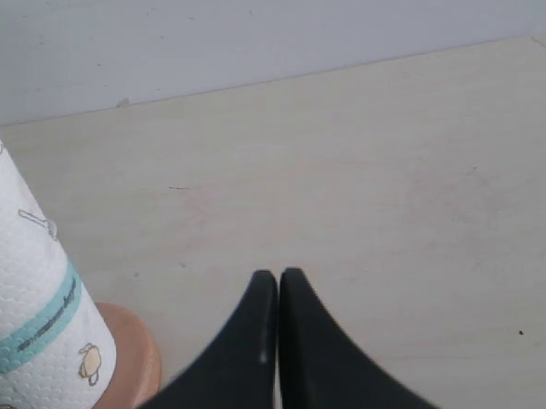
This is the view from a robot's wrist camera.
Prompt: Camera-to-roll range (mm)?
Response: The roll sits about 194 millimetres away.

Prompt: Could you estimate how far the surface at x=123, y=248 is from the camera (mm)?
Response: Estimated at 420 millimetres.

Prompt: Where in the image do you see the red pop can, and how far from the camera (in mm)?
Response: I can't see the red pop can here.

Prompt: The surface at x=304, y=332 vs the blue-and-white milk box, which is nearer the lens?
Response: I don't see a blue-and-white milk box.

